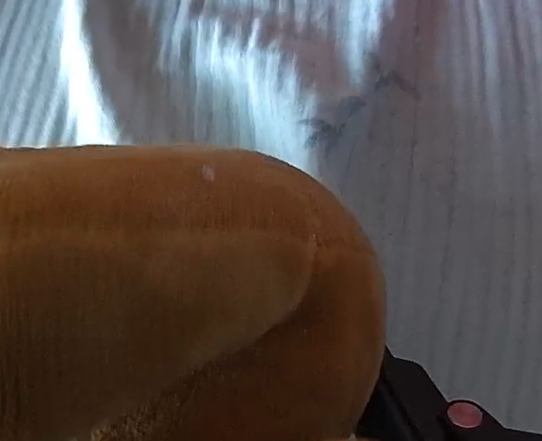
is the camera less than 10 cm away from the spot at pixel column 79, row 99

no

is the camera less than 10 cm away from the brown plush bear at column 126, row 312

yes

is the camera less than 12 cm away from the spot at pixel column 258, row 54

no

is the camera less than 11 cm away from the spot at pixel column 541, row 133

no

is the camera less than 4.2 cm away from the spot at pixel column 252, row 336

no

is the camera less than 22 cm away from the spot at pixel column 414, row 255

yes

